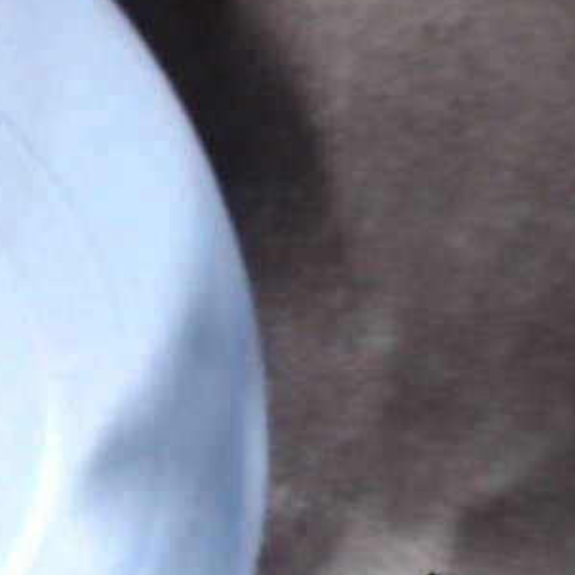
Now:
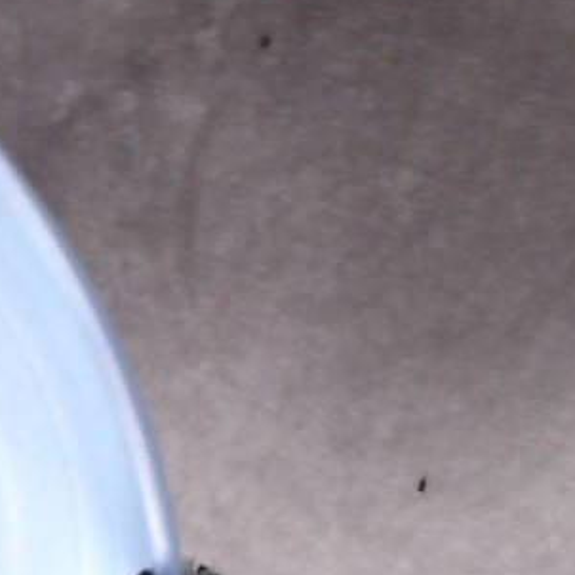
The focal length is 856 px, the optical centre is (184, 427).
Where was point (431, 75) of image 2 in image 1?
out of view
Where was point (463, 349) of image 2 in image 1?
out of view
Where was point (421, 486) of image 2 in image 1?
out of view
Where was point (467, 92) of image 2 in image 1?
out of view
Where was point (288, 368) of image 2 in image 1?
out of view
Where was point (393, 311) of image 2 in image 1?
out of view
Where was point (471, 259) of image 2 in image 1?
out of view
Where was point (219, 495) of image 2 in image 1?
out of view
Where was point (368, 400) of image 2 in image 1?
out of view
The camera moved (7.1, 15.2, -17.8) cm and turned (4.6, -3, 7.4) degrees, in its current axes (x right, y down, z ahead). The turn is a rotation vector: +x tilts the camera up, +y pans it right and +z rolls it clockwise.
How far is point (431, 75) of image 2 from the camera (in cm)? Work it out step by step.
Same point in image 1: out of view, so can't triangulate
Depth by eye ~ 28.9 cm
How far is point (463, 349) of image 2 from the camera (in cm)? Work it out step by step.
Same point in image 1: out of view, so can't triangulate
Depth by eye ~ 29.8 cm
